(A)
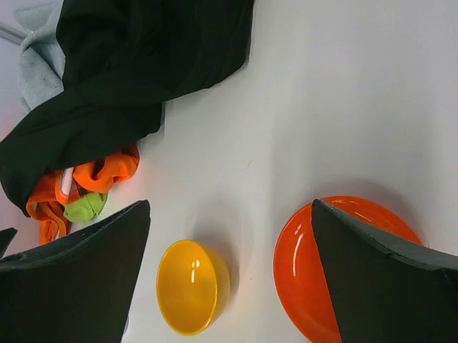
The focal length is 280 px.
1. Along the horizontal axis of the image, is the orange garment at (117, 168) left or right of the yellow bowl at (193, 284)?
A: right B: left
B
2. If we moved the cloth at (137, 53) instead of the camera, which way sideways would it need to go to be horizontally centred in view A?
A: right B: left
A
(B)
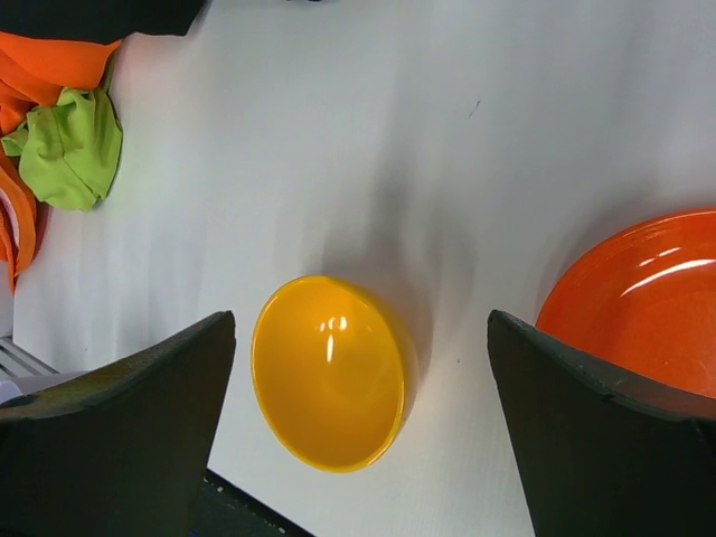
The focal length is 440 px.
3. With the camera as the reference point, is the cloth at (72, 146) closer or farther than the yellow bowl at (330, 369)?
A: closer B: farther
B
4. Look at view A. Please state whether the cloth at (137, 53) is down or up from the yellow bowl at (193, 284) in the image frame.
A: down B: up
B
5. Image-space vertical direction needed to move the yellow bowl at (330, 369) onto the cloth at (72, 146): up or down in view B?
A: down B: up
B
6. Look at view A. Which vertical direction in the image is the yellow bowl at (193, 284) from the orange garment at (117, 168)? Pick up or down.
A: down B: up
A
